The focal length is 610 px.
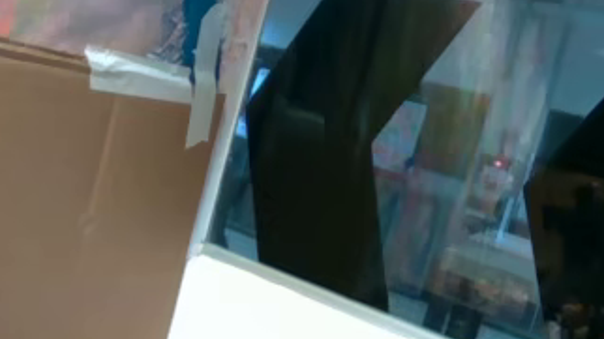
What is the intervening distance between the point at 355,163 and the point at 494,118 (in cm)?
19.4

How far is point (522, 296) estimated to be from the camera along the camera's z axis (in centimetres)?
75.5

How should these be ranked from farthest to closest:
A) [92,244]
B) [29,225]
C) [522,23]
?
1. [522,23]
2. [92,244]
3. [29,225]

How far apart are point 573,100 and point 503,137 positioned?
3.59 inches

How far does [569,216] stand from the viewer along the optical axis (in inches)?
28.97

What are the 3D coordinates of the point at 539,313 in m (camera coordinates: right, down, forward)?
(0.287, 0.175, 0.745)

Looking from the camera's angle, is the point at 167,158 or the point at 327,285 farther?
the point at 327,285

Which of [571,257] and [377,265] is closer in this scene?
[571,257]

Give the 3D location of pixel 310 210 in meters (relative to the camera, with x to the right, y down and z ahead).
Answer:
(0.012, 0.059, 0.881)

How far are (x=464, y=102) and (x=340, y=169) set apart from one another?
0.192m

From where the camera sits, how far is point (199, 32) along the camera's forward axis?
789 millimetres

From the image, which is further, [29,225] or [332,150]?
[332,150]

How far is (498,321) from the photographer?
765mm

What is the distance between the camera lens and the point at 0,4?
1.739ft

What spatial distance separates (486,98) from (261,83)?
33.0cm

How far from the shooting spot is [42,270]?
654 millimetres

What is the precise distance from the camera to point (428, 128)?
0.815 metres

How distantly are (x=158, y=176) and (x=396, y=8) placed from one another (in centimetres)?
39.6

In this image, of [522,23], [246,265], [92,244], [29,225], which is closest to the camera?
[29,225]

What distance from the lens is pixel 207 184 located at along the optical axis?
902 millimetres

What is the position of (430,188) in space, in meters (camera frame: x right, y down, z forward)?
(0.169, 0.025, 0.810)

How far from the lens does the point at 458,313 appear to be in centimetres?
78.7

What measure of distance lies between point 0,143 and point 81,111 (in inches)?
3.97
